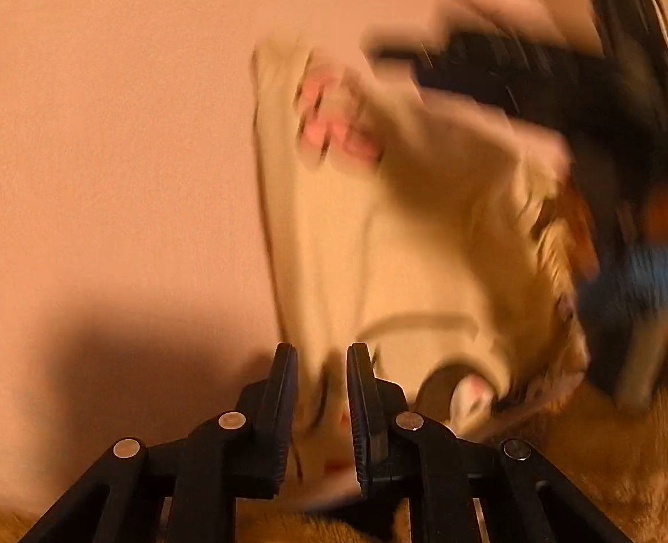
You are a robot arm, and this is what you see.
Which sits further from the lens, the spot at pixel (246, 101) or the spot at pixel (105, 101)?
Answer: the spot at pixel (246, 101)
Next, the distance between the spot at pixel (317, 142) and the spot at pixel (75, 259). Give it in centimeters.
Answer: 13 cm
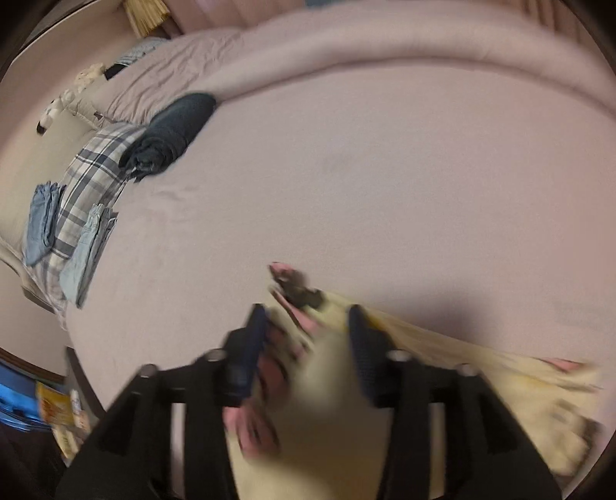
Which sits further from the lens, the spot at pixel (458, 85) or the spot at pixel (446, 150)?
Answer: the spot at pixel (458, 85)
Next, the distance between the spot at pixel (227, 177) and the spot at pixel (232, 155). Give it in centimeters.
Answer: 5 cm
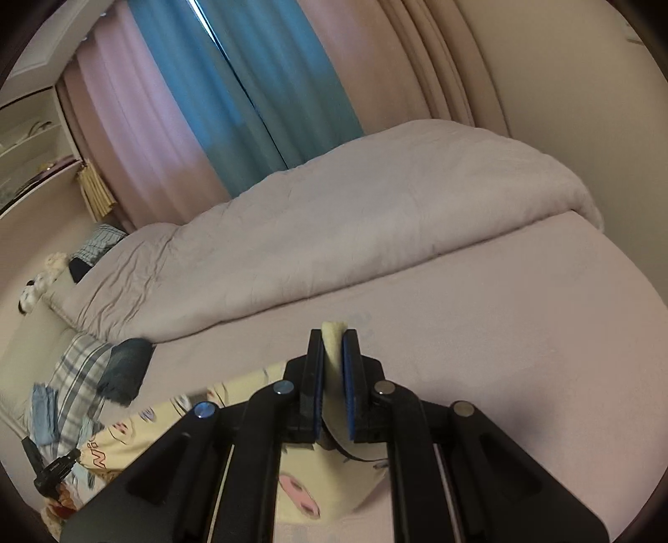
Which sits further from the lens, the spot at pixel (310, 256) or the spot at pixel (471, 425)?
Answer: the spot at pixel (310, 256)
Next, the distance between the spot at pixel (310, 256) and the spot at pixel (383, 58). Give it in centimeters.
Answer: 97 cm
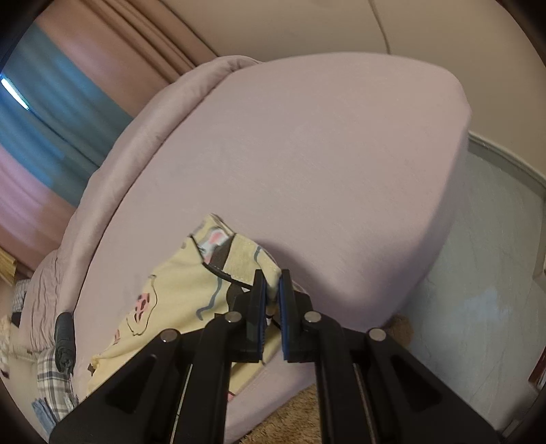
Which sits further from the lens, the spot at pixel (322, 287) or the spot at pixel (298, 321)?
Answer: the spot at pixel (322, 287)
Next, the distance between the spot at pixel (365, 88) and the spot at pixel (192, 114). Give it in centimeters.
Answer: 48 cm
